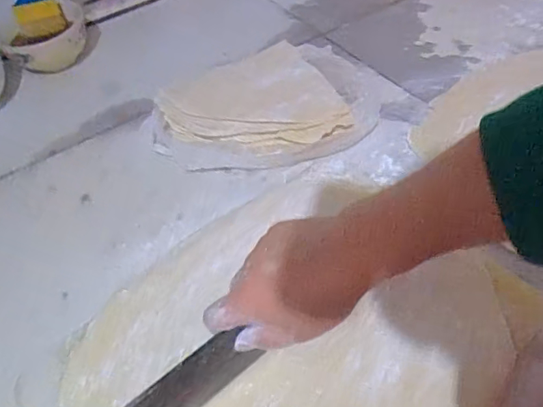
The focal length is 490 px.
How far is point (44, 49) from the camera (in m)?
0.734
